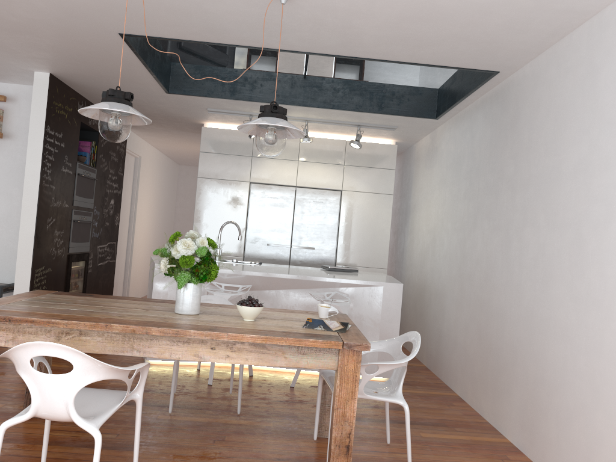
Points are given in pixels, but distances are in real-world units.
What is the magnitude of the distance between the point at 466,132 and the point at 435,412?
244 centimetres

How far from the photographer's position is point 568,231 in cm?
294

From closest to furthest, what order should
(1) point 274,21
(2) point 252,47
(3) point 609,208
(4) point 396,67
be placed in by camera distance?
(3) point 609,208
(1) point 274,21
(2) point 252,47
(4) point 396,67

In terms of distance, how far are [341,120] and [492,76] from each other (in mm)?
2103

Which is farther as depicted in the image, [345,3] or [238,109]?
[238,109]

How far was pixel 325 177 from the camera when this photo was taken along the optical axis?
652 cm

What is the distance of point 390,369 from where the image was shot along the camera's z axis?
2.77 m

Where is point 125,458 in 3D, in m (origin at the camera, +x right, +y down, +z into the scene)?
(-0.92, 1.15, 2.70)

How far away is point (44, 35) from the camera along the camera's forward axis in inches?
154

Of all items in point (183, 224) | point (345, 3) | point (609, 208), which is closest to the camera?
point (609, 208)

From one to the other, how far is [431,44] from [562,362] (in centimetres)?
208

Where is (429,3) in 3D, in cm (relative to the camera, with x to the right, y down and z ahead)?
(65, -123, 288)

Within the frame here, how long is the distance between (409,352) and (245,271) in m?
2.51

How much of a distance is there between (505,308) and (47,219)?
4.15 meters

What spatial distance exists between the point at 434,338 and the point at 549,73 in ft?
9.24

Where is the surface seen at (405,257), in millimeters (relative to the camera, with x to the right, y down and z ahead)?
(1232, 330, 6724)

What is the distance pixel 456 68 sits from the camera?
384 cm

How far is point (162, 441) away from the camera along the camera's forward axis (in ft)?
9.68

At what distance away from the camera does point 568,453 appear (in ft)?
9.03

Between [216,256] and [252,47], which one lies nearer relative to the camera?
[216,256]

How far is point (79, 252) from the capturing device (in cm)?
597

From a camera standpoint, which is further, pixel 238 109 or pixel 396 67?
pixel 238 109

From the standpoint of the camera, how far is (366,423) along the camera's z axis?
139 inches
